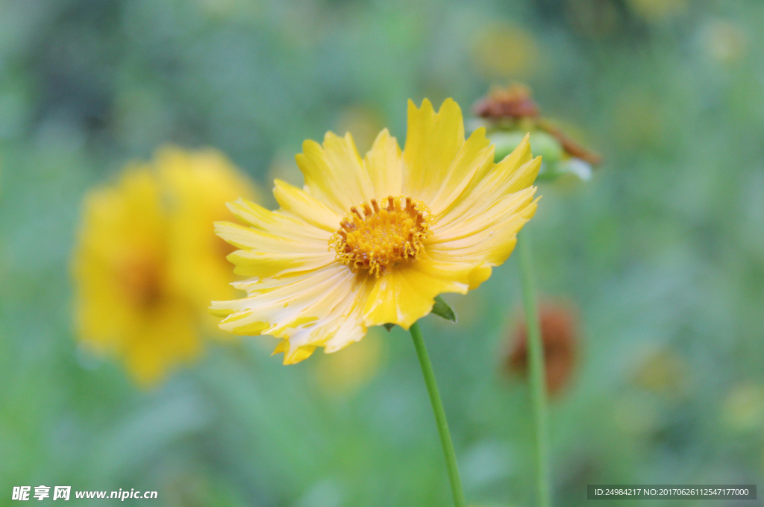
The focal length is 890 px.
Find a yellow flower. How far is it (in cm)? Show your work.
Pixel: (377, 232)
Endpoints: (214, 312), (530, 154)
Size in pixels = √((530 - 214)² + (312 - 154)²) = 353 px
Physical size ≈ 5.2 cm
Depth = focal length · physical size / size in pixels = 890 · 5.2 / 353 = 13.1 cm
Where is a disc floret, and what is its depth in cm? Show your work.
Pixel: (383, 234)
Endpoints: (337, 251), (432, 216)
Size in pixels = √((432 - 337)² + (251 - 216)²) = 101 px
Physical size ≈ 1.5 cm
Depth = focal length · physical size / size in pixels = 890 · 1.5 / 101 = 13.2 cm
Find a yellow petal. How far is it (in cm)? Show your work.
Pixel: (301, 310)
Endpoints: (213, 312), (360, 306)
Size in pixels = √((360 - 213)² + (312 - 306)²) = 147 px
Physical size ≈ 2.0 cm
Depth = focal length · physical size / size in pixels = 890 · 2.0 / 147 = 12.1 cm
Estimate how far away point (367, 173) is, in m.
0.140
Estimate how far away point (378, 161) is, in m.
0.139
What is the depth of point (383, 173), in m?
0.139
